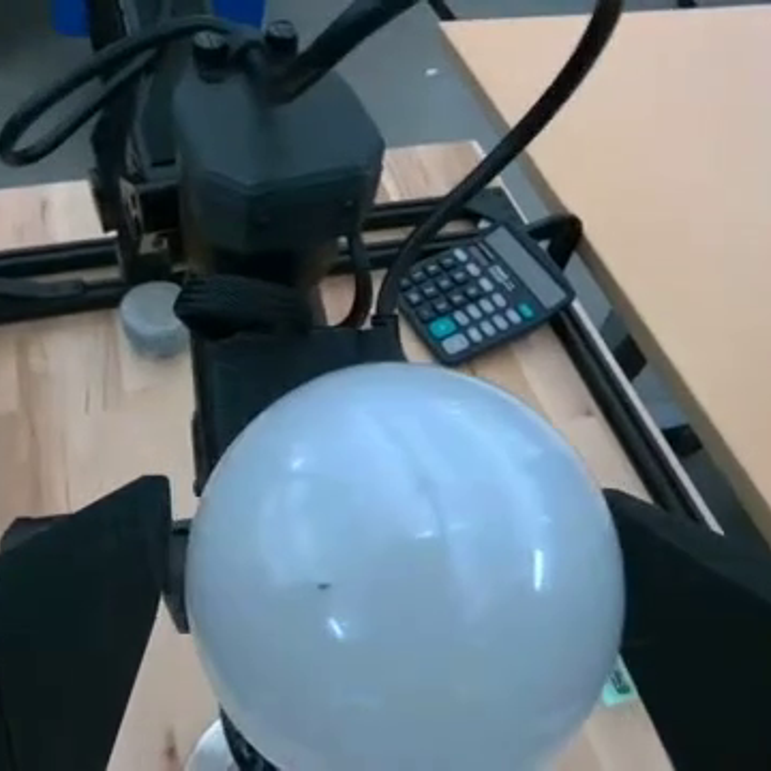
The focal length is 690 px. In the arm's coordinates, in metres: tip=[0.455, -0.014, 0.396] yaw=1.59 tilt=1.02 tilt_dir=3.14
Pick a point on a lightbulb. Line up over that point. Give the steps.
Lightbulb: pixel (401, 562)
Spot straight below the gripper: (383, 506)
Error right in the image ≈ 0.000 m
Error up in the image ≈ -0.017 m
Image right, in the arm's axes = (cos(yaw), sin(yaw)) = (cos(1.59), sin(1.59)) = (-0.019, 1.000)
Image up, in the arm's axes = (-sin(yaw), cos(yaw)) = (-1.000, -0.019)
Move = error right × image right + error up × image up = 0.000 × (-0.019, 1.000) + (-0.017) × (-1.000, -0.019) = (0.017, 0.000) m
Target = tip + move = (0.455, -0.014) + (0.017, 0.000) = (0.472, -0.014) m
Distance to move = √(0.017² + 0.000²) = 0.017 m
Lined up before the move (within 0.02 m)? 0.017 < 0.02, so yes
